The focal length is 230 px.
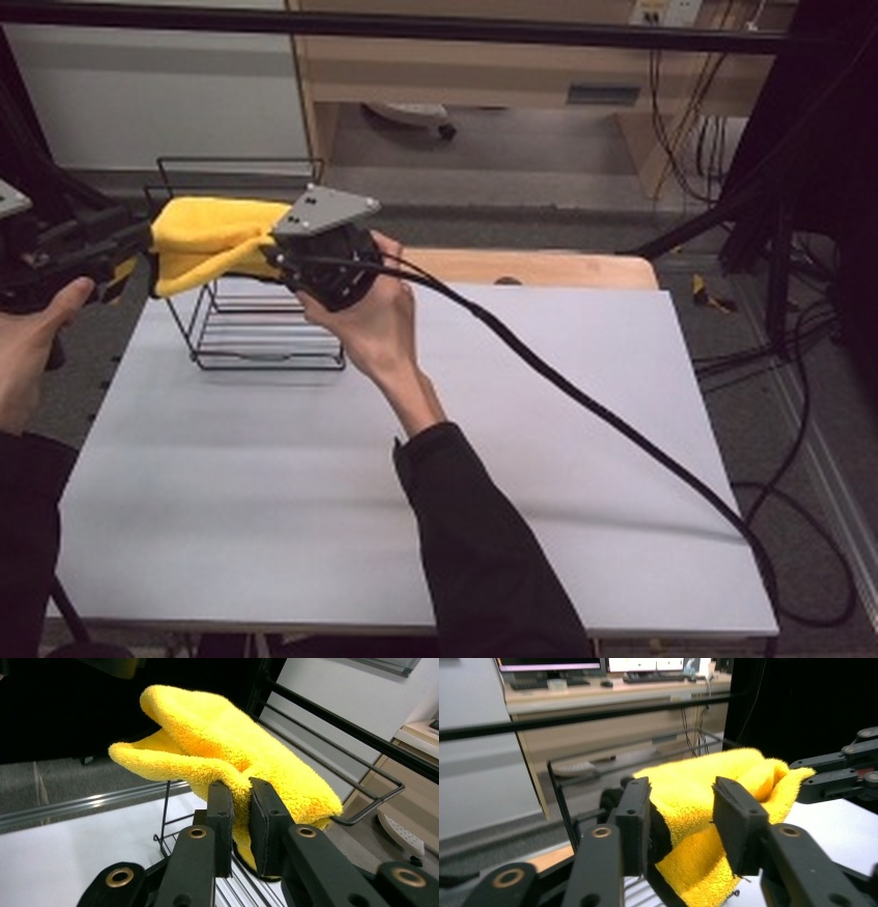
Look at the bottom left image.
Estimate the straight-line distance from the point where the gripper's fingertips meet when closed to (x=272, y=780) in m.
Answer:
0.025

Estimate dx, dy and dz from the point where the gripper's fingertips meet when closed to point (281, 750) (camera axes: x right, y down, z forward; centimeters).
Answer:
(3.2, -2.7, 3.6)

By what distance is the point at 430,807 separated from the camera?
1.030m

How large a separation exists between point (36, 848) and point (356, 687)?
4.505 feet

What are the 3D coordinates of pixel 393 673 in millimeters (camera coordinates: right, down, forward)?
(780, -487, 997)

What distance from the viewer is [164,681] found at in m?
1.204

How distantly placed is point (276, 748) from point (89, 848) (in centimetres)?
34.5

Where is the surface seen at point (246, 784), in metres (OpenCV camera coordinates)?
(0.012, 0.001, 0.105)

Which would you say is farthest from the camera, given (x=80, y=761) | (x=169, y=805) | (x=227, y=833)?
(x=80, y=761)

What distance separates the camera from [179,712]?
0.157 m

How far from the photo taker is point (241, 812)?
104 millimetres

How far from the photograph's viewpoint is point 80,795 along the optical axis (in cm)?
123.7

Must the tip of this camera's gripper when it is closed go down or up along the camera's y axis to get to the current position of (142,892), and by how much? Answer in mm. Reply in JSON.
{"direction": "down", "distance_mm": 20}

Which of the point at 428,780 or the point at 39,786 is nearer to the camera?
the point at 428,780

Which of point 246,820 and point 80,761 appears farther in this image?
point 80,761

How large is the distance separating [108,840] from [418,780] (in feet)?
4.273

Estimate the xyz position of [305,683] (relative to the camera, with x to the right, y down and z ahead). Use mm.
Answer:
(516, -587, 1330)

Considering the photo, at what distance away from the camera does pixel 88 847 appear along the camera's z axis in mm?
359

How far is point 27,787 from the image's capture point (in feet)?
3.893

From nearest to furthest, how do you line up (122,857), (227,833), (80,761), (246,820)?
(227,833) → (246,820) → (122,857) → (80,761)

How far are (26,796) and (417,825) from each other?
1953 mm

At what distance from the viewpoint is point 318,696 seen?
4.225 feet

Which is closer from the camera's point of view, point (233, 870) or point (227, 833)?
point (227, 833)

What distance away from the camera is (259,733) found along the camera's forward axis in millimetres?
166

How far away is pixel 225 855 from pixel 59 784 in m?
1.477

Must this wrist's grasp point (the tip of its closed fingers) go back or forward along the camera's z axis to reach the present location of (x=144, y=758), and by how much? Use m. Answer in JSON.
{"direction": "forward", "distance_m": 0.035}

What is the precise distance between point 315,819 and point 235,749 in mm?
58
